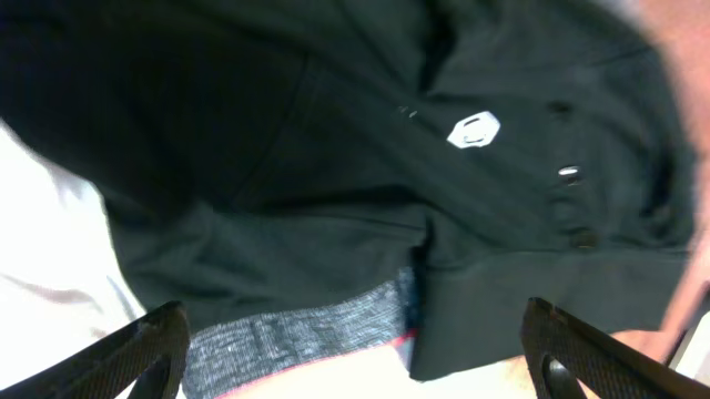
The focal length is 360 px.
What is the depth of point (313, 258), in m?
0.173
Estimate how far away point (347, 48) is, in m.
0.174
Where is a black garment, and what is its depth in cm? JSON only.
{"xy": [252, 118], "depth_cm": 16.6}
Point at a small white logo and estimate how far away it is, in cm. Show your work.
Pixel: (477, 129)
Edges: (448, 140), (499, 123)
Span in pixels = sqrt((499 - 448)^2 + (140 - 123)^2) = 54 px
Physical span: about 2.9 cm
Distance = focal length * physical span / span in pixels = 360 * 2.9 / 54 = 19.3 cm
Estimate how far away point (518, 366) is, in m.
0.245
